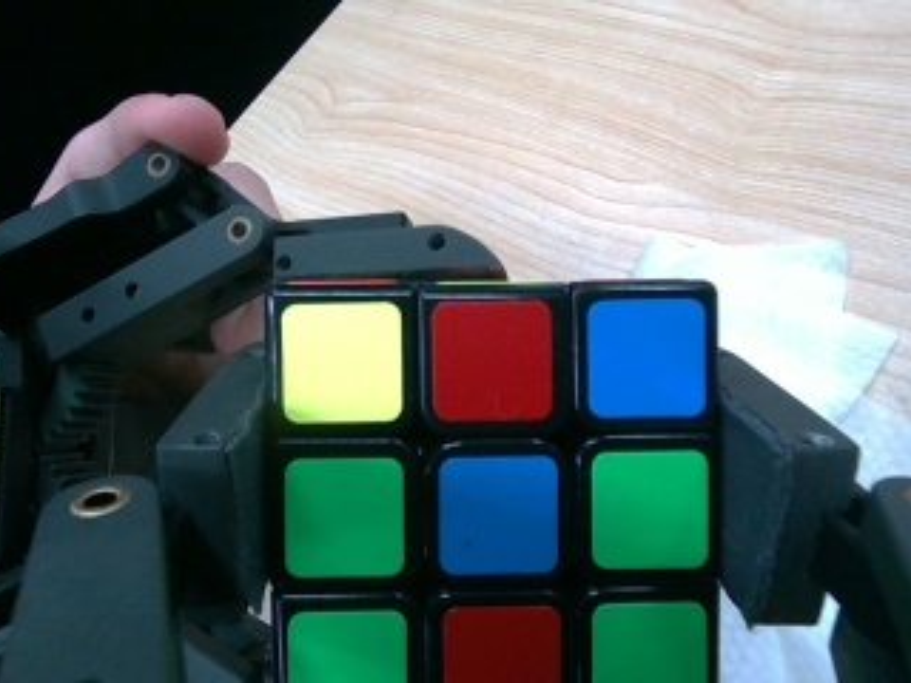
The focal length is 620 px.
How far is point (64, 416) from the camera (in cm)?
11.6
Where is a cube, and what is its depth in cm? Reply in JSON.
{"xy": [493, 470], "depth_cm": 7.8}
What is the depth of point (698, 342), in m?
0.08
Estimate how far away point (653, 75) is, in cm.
26.2
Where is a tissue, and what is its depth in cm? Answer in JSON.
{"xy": [778, 311], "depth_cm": 18.9}
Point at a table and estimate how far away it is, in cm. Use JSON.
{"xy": [704, 129], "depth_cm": 23.6}
